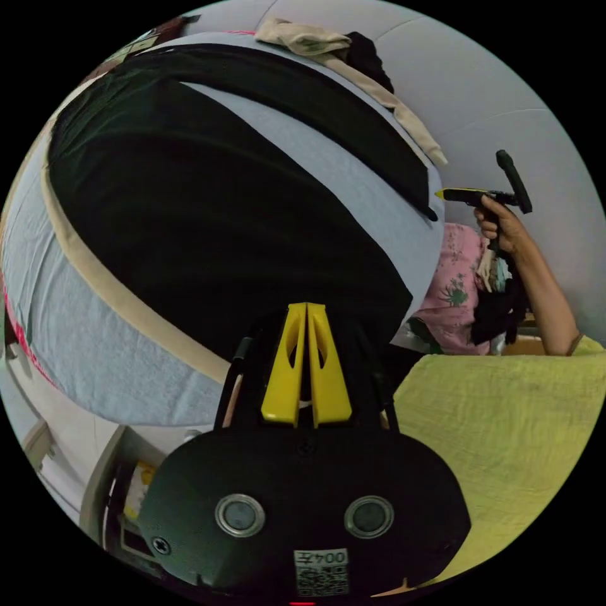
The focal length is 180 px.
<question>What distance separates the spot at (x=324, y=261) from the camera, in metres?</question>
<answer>0.200 metres</answer>
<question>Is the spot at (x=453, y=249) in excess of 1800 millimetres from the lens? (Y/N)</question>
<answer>N</answer>
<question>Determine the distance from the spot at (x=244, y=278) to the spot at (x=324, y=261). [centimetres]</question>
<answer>9.2 centimetres</answer>
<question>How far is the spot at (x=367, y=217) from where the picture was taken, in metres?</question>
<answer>0.242 metres</answer>
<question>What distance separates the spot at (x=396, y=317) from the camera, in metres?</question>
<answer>0.267 metres</answer>
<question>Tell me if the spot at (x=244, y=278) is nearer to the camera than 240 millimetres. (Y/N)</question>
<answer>Y</answer>
